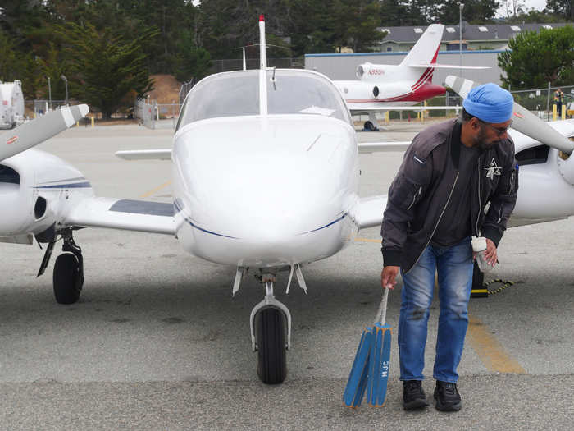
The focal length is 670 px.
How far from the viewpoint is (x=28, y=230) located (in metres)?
5.06

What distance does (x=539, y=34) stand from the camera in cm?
5209

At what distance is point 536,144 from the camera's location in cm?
522

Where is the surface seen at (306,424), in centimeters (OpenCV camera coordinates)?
(10, 109, 349)

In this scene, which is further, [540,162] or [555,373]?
[540,162]

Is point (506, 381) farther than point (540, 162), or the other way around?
point (540, 162)

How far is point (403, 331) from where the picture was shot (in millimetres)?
3705

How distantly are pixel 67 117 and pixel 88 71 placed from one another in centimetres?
5837

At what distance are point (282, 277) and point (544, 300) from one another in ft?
8.06

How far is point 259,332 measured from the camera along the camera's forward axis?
3.98 m

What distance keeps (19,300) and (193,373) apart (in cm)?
262

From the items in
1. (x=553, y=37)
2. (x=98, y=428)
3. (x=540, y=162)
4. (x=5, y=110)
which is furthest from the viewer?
(x=553, y=37)

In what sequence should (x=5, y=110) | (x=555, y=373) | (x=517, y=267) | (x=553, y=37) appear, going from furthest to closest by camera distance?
(x=553, y=37)
(x=5, y=110)
(x=517, y=267)
(x=555, y=373)

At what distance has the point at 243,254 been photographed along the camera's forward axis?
3584 mm

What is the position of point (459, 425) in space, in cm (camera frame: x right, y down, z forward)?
(89, 109, 345)

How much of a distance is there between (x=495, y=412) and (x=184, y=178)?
2268 mm

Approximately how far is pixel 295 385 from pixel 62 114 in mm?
2725

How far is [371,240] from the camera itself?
8.69 m

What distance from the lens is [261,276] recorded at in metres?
4.15

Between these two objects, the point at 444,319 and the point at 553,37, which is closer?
the point at 444,319

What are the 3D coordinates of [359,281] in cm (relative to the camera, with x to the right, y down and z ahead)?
(72, 66, 664)

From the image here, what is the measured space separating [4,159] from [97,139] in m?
30.8

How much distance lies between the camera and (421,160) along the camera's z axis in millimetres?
3477
